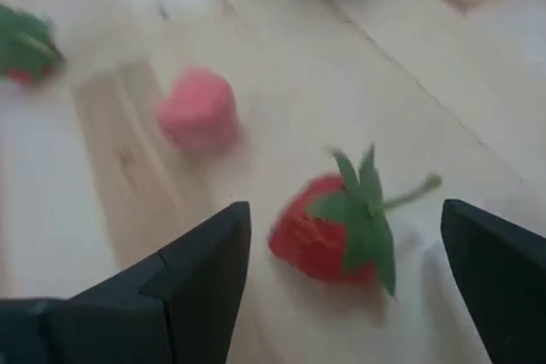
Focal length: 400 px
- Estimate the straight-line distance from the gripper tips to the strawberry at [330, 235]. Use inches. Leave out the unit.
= 0.4
